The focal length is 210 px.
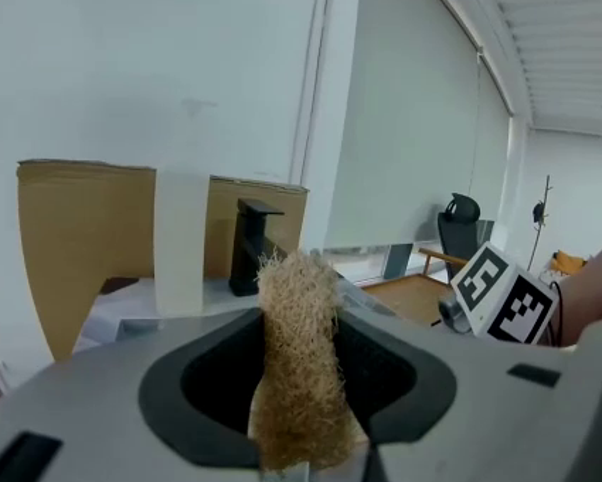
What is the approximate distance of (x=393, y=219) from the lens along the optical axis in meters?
1.075

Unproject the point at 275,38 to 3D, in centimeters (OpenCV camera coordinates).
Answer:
(-5.6, -46.6, 36.1)

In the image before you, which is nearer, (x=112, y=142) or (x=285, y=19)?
(x=112, y=142)

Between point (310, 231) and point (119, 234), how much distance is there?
42.6cm

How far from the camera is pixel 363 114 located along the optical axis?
0.768 metres

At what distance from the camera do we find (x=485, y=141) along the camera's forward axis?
164.7cm

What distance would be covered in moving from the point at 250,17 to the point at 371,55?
65.4 cm

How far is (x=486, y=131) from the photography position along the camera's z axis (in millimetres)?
1636

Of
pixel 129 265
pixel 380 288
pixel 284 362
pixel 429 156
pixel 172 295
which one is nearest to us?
pixel 284 362

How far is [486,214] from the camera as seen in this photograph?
85.30 inches

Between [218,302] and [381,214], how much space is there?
0.885m

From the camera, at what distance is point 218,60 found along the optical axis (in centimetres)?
32.6

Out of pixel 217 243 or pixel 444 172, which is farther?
pixel 444 172

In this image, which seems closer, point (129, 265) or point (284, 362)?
point (284, 362)

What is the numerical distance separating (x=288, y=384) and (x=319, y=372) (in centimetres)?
1.6

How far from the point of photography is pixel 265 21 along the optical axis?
334 millimetres

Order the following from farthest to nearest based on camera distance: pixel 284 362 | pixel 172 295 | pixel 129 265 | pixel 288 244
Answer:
pixel 288 244 → pixel 129 265 → pixel 172 295 → pixel 284 362

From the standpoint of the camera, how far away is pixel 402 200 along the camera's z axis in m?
1.076

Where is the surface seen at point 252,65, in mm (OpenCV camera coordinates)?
(-104, -379, 363)

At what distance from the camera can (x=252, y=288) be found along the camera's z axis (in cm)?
38.7

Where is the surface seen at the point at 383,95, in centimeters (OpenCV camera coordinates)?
(38.2, -64.2, 79.2)

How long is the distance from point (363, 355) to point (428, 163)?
1.374 meters

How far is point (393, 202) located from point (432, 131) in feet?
1.841
